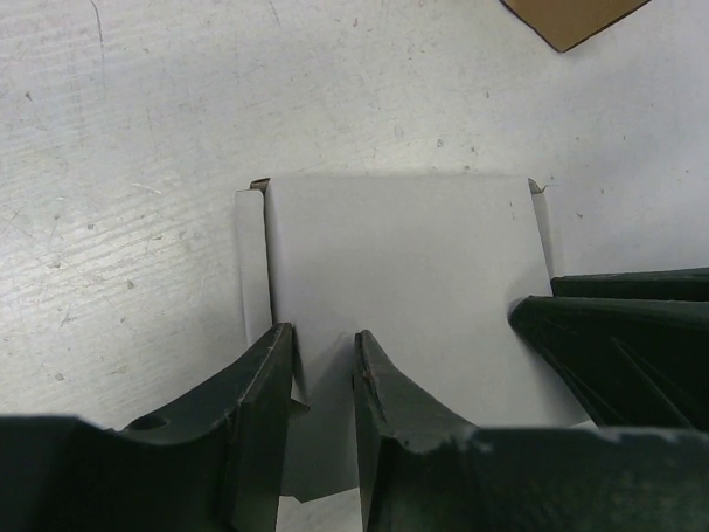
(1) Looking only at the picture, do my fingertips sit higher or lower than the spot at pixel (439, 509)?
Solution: Higher.
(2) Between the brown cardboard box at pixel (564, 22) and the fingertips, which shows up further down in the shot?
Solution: The fingertips.
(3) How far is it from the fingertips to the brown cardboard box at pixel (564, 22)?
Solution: 19.3 cm.
